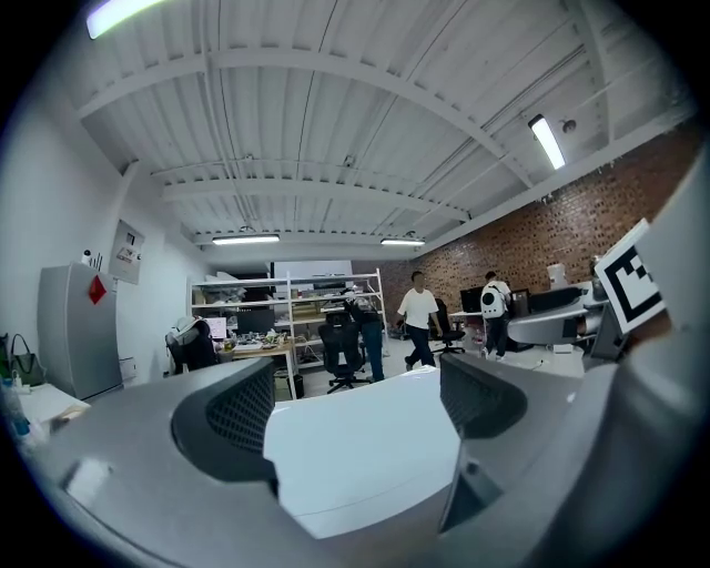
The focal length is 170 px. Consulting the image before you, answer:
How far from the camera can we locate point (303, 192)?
8.264 feet

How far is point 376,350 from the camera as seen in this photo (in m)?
2.10

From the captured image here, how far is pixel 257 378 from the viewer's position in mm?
65

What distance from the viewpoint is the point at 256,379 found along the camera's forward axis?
0.210 ft

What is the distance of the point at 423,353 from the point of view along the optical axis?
7.292ft

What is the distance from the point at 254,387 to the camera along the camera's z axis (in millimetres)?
61

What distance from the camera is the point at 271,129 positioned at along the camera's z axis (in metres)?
1.52
